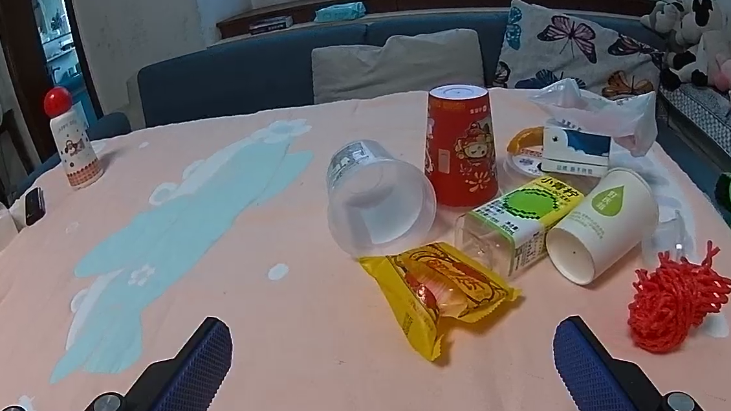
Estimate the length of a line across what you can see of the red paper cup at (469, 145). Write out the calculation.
Real size ~ 6.4 cm
Opposite edges: (426, 149), (494, 143)
Size in pixels = sqrt((494 - 426)**2 + (149 - 143)**2) = 68 px
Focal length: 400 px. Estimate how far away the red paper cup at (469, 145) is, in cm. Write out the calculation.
Distance = focal length * real size / size in pixels = 400 * 6.4 / 68 = 37.6 cm
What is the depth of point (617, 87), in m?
1.131
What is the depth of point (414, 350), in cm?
26.6
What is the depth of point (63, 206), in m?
0.531
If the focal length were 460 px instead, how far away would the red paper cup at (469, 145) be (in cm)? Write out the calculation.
Distance = focal length * real size / size in pixels = 460 * 6.4 / 68 = 43.3 cm
